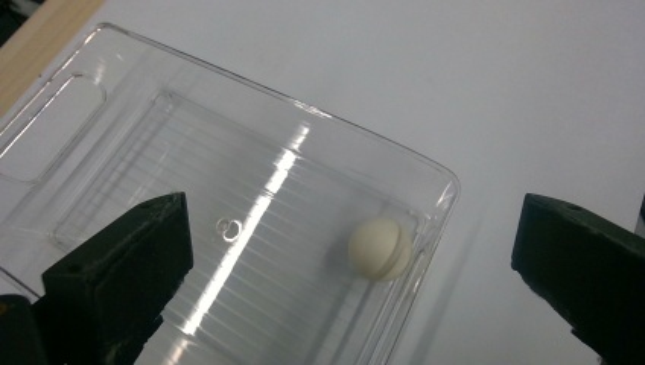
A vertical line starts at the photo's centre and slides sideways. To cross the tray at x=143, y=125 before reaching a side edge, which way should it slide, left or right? left
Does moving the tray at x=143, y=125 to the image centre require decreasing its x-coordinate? no
